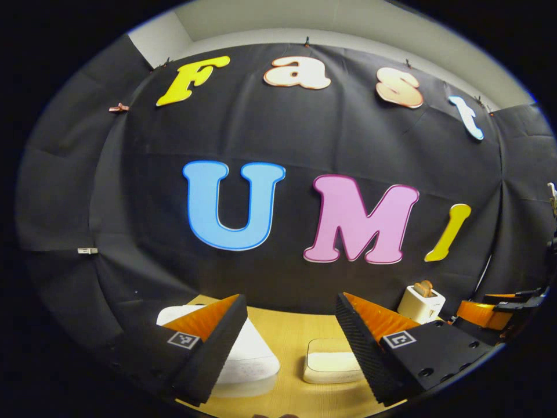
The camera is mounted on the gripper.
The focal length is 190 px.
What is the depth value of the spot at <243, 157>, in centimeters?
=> 54.4
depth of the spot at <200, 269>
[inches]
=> 25.2
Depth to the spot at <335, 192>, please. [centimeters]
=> 52.0
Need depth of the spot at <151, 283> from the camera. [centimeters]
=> 63.7
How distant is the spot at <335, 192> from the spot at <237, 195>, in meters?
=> 0.295
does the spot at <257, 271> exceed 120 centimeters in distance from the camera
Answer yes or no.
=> No
